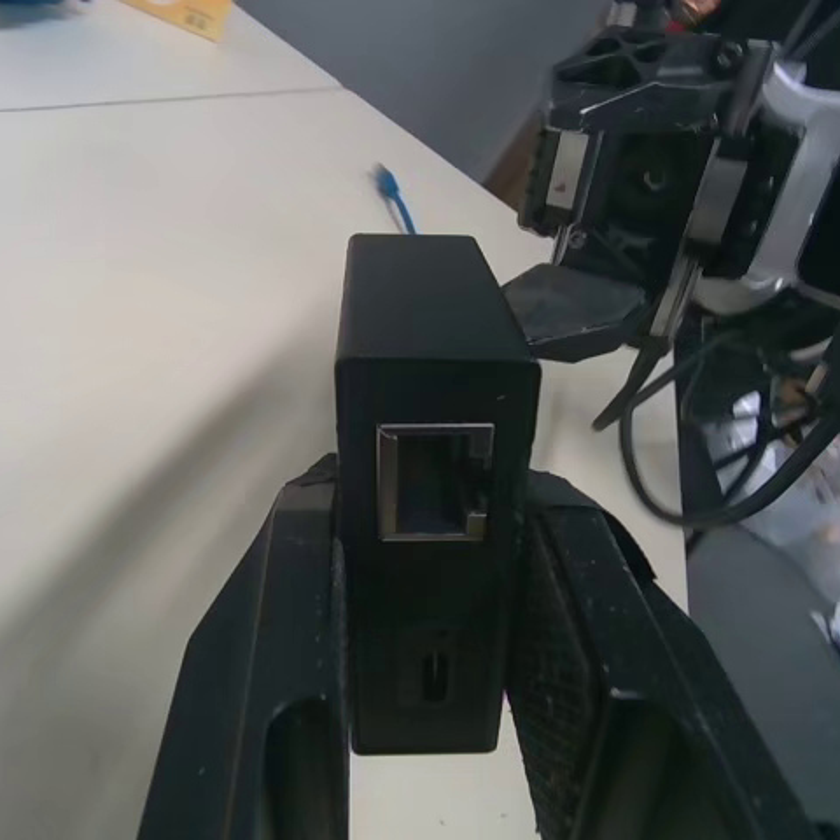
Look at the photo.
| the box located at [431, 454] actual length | 74 mm |
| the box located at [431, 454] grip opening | 19 mm |
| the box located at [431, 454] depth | 71 mm |
